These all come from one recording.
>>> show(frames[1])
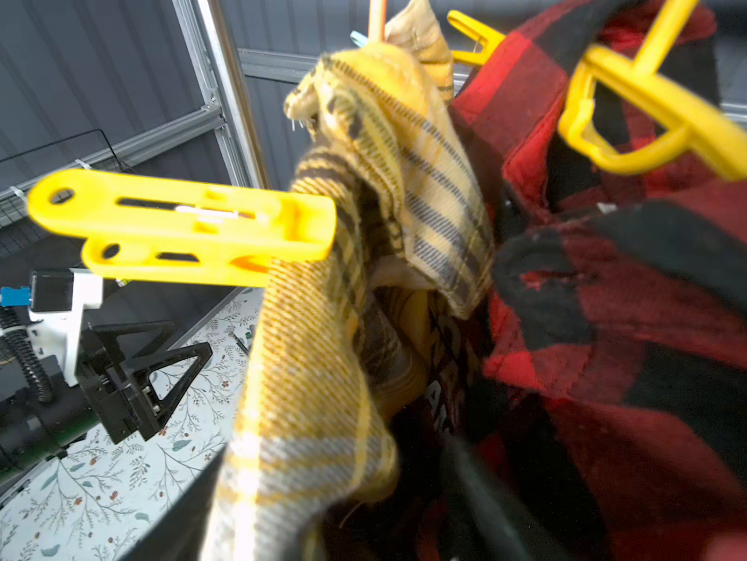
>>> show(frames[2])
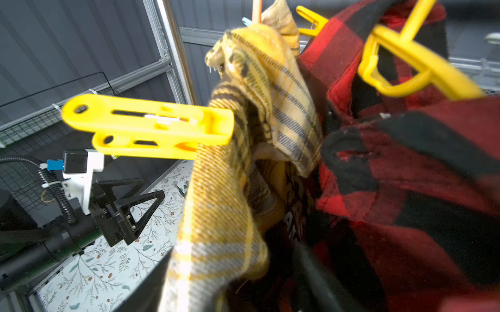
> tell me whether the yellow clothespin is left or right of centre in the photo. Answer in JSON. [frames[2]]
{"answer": "left"}
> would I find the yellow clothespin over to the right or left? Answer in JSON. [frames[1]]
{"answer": "left"}
